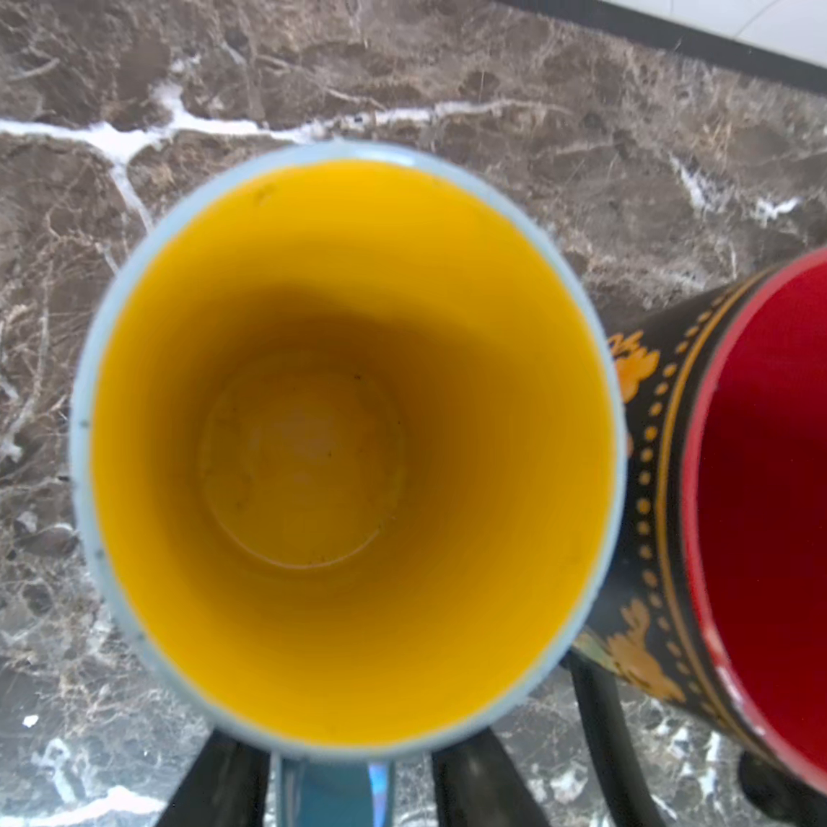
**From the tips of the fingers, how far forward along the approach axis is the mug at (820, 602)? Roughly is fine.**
4 cm

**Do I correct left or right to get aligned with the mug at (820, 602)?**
Right

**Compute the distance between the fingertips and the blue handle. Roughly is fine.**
2 cm

